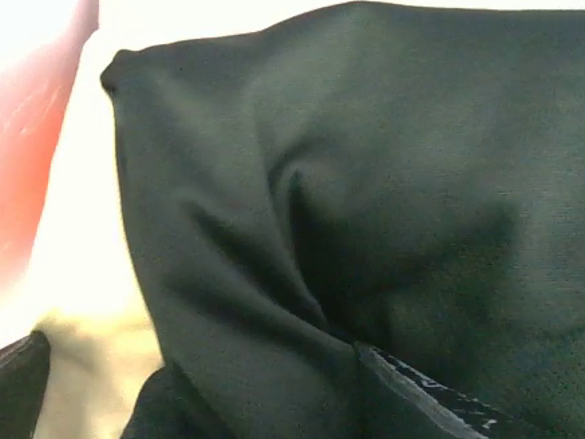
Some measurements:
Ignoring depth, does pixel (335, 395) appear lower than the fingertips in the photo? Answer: Yes.
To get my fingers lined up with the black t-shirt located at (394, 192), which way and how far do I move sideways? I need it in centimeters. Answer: 4.9 cm right to line up with the black t-shirt located at (394, 192).
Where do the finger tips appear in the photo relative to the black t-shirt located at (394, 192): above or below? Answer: In the photo, the finger tips are below the black t-shirt located at (394, 192).
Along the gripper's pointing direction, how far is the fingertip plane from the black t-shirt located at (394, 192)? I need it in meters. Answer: Roughly 0.020 m.
